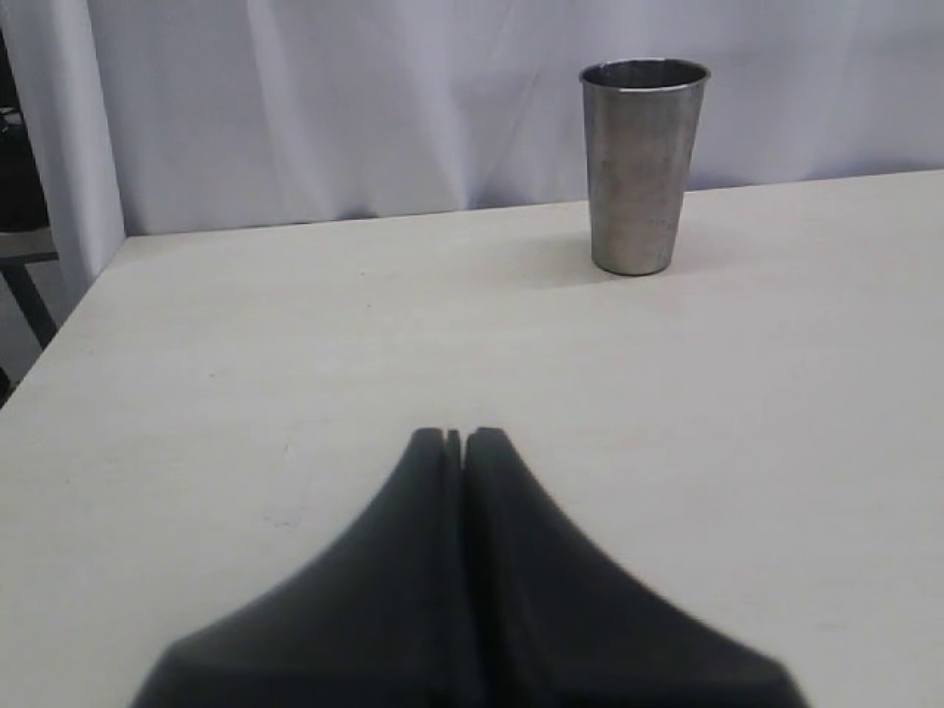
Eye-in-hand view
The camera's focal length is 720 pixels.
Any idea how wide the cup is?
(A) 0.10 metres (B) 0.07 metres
B
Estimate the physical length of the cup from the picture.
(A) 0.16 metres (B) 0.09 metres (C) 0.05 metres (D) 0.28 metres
A
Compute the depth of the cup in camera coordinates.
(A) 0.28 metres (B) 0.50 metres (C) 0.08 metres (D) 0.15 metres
B
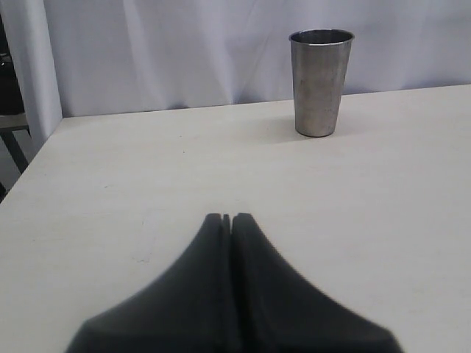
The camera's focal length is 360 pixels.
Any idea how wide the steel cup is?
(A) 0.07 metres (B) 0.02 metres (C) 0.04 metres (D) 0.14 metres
A
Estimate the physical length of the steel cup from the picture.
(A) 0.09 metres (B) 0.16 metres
B
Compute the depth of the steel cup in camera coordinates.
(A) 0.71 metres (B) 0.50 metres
B
